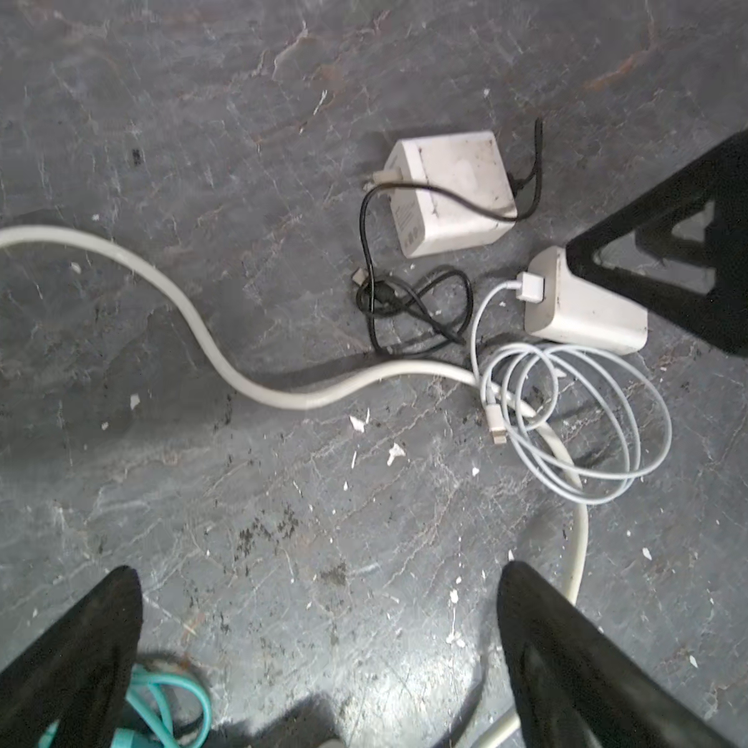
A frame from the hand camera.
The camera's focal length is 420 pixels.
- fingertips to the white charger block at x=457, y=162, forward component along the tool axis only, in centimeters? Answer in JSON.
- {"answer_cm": 18.1}
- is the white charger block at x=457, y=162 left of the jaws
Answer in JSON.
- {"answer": false}
